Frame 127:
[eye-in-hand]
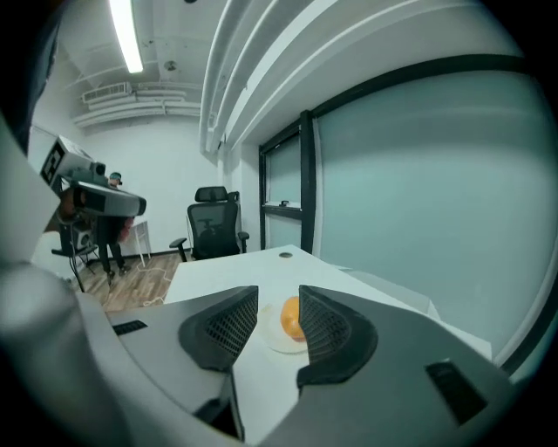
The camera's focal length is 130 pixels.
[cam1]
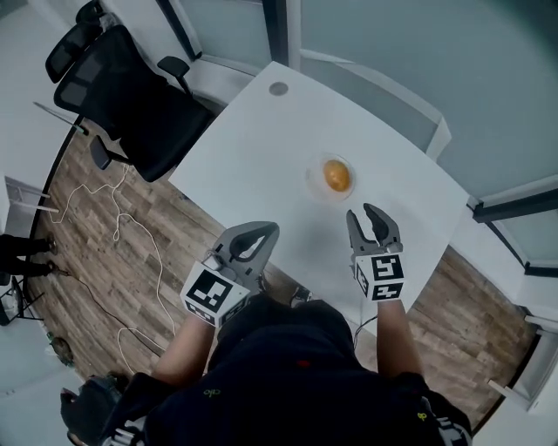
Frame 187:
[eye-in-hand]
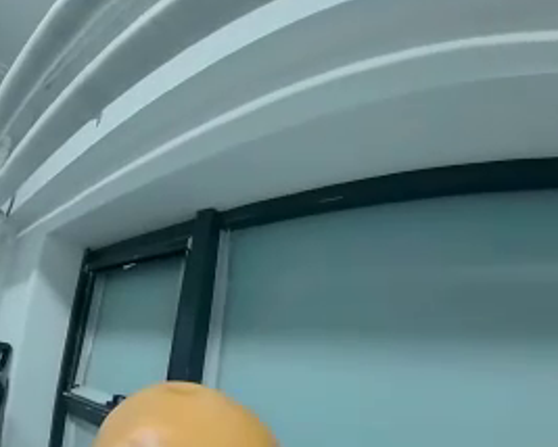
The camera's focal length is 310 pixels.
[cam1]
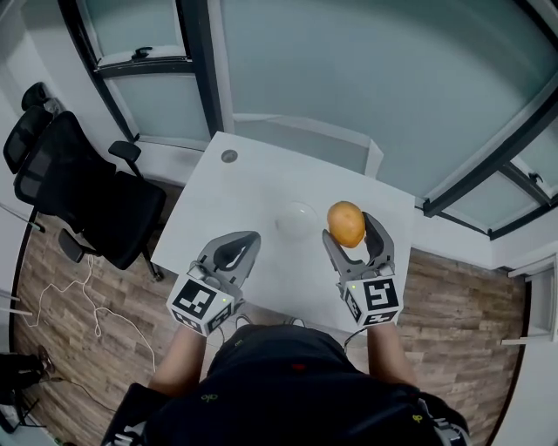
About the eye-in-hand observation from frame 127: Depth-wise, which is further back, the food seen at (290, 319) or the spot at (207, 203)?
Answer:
spot at (207, 203)
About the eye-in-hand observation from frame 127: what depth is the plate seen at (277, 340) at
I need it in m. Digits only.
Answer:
0.23
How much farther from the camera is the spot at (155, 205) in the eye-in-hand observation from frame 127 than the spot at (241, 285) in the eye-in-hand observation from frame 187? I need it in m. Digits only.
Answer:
0.80
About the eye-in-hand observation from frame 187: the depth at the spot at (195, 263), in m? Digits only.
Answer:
1.17
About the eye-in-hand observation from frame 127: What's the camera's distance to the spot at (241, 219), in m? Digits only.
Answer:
1.82
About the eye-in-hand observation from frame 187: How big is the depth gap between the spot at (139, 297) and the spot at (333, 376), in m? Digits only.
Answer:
0.54
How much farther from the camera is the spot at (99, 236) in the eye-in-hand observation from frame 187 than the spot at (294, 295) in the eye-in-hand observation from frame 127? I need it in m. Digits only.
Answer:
1.16
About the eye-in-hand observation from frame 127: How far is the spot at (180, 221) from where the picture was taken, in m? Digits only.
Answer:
2.25
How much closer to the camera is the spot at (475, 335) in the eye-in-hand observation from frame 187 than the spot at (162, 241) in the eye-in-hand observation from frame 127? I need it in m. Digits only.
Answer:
1.34
